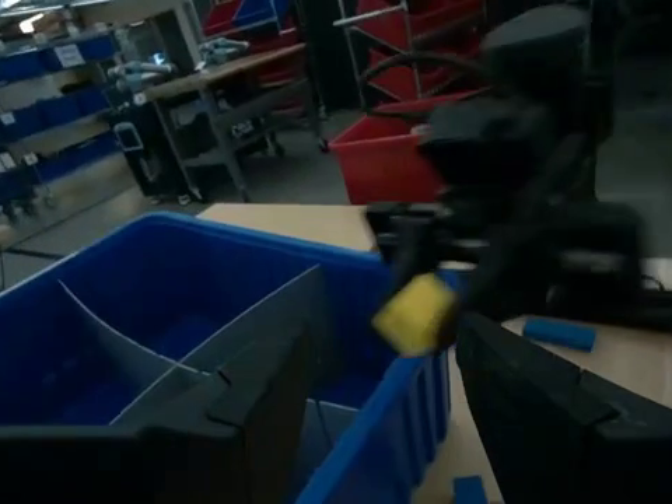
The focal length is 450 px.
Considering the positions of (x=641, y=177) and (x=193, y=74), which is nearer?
(x=641, y=177)

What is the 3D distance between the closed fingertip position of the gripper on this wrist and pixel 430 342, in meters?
0.14

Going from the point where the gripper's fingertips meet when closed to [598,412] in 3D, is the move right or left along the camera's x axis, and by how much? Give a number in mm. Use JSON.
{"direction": "right", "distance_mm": 23}

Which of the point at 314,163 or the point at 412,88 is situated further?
the point at 314,163

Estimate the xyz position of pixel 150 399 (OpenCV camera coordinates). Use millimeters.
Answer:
(-174, 139, 426)

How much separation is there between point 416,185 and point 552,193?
100.2cm

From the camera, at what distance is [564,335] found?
0.60 m

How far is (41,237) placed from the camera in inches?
170.02

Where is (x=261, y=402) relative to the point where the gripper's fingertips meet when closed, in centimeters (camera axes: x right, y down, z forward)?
(-2.3, 0.1, -4.5)

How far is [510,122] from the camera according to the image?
0.845ft

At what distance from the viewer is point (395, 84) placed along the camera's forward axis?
2.82m

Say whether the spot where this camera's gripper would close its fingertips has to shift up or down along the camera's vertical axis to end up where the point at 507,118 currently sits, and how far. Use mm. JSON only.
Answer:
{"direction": "up", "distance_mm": 97}

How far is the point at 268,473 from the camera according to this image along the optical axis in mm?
67

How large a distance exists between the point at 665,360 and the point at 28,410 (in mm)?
848

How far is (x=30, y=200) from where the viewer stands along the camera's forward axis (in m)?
4.86

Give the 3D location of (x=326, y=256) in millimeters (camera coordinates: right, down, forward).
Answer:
(-11, 6, 559)

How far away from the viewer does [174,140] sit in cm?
396.9

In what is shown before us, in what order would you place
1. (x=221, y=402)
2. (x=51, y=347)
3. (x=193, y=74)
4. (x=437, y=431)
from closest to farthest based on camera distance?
(x=221, y=402), (x=437, y=431), (x=51, y=347), (x=193, y=74)

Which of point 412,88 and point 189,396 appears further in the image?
point 412,88

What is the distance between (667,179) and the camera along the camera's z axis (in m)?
2.39

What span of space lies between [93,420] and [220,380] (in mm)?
702

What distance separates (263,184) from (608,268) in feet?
12.72

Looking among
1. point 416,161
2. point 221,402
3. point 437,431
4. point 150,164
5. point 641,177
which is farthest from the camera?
point 150,164

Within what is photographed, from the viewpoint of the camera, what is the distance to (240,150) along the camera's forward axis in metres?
4.37

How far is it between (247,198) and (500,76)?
3.53 metres

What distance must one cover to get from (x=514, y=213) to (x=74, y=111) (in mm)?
5995

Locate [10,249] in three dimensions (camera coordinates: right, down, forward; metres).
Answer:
(-2.919, -0.020, 4.099)
